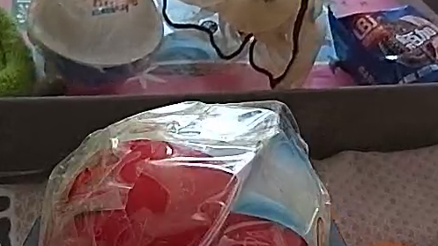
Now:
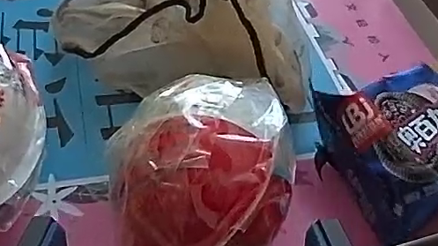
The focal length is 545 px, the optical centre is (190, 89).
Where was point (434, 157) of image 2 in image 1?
[423, 53]
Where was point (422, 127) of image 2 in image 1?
[412, 38]
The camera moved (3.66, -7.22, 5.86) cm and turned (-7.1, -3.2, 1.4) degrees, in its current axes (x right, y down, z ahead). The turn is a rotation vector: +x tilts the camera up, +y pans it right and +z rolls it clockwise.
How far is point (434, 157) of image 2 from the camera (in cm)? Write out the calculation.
Match in image 1: (423, 53)
Lens distortion: too large to triangulate
Depth by eye: about 16.9 cm
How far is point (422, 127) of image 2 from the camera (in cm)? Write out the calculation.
Match in image 1: (412, 38)
Lens distortion: too large to triangulate
Depth by eye: about 17.8 cm
